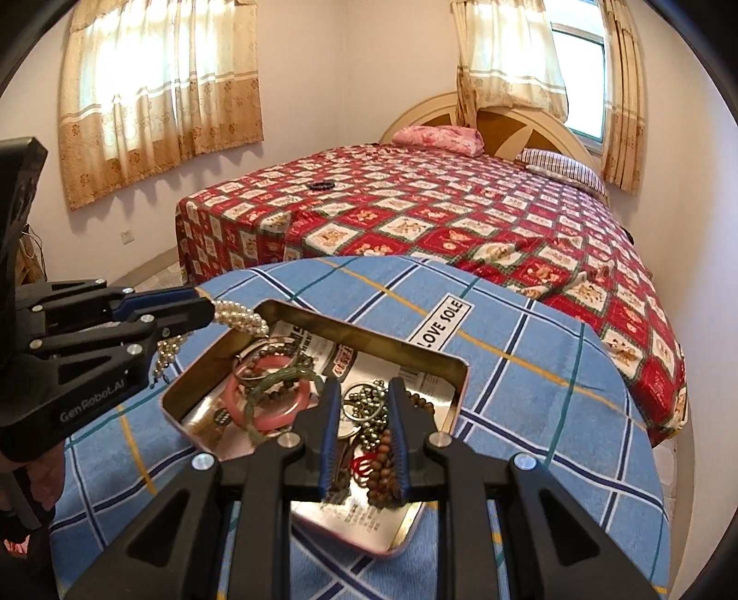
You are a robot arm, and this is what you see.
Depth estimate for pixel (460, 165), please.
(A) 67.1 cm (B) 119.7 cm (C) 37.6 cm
(B)
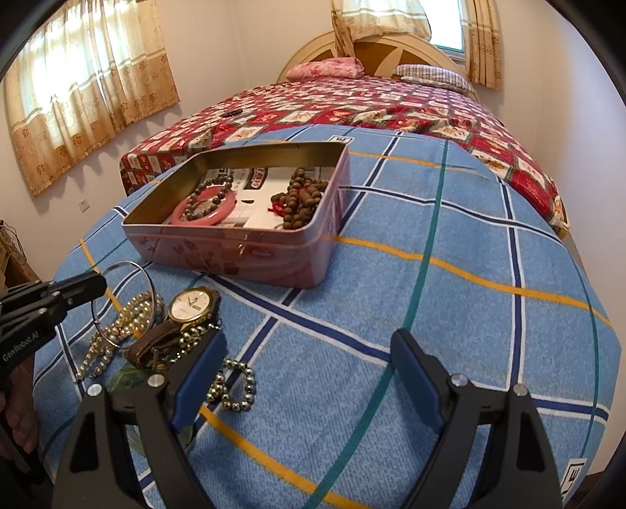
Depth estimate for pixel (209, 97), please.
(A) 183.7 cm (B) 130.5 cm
(A)
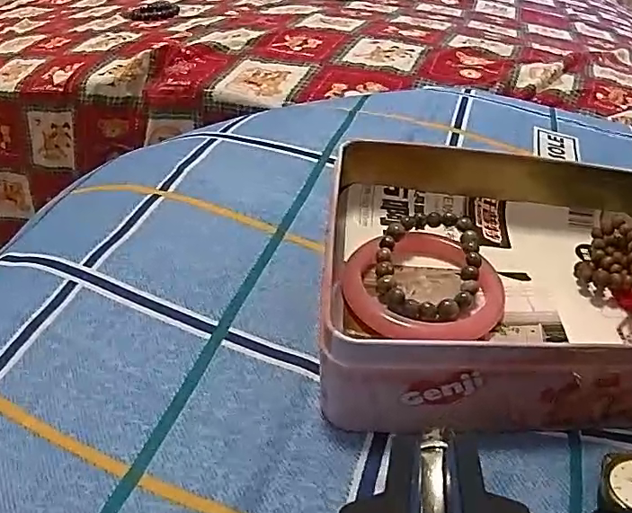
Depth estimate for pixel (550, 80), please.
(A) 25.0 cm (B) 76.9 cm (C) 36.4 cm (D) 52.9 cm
(D)
